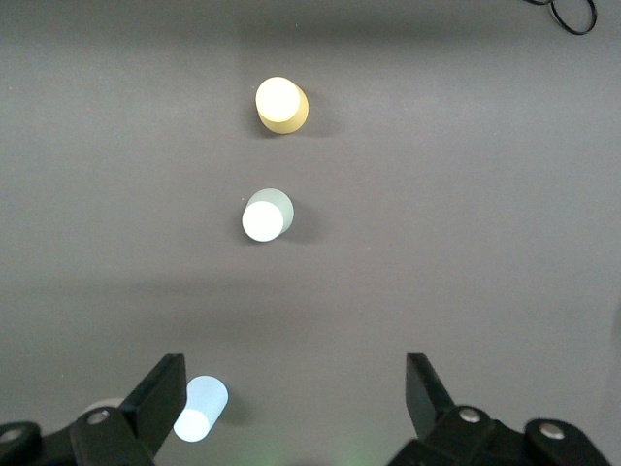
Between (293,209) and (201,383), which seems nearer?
(293,209)

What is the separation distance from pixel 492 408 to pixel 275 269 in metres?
0.46

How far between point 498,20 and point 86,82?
0.61 m

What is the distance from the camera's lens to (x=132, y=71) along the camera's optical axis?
1.832 feet

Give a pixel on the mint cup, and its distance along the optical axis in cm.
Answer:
(266,215), 50.0 cm

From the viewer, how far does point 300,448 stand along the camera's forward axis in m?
0.68

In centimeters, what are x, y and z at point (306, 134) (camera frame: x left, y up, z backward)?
(1.0, 15.3, -57.3)

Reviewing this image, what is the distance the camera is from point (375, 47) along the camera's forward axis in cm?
54.7

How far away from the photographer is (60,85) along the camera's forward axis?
22.20 inches

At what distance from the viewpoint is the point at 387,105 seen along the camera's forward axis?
56.3 cm

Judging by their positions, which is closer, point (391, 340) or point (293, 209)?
point (293, 209)

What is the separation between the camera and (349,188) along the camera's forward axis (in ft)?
1.93

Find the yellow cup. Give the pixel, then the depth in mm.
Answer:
(281,105), 482 mm

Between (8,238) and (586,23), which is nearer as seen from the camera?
(586,23)

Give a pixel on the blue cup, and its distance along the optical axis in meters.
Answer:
(199, 410), 0.582 meters

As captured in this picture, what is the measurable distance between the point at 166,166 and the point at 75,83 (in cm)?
18.1

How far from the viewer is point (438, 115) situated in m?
0.56

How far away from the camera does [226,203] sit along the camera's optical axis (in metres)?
0.59

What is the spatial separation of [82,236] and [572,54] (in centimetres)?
80.5

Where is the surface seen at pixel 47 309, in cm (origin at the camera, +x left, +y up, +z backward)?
(45.4, -12.7, -63.4)
